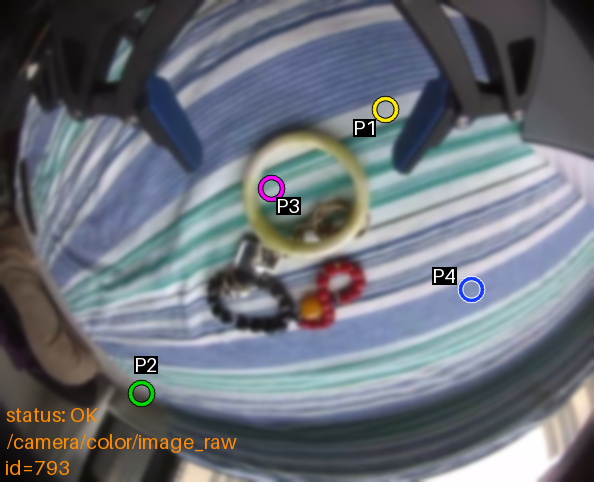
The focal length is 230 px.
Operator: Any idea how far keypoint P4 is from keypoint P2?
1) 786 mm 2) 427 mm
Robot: 1)
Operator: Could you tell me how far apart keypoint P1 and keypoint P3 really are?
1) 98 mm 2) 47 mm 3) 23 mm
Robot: 1)
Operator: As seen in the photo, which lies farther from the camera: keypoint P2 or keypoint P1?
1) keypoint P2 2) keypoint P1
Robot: 1)
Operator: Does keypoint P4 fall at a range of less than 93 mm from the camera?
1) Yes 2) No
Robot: 2)
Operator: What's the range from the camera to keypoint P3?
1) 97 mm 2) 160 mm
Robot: 2)
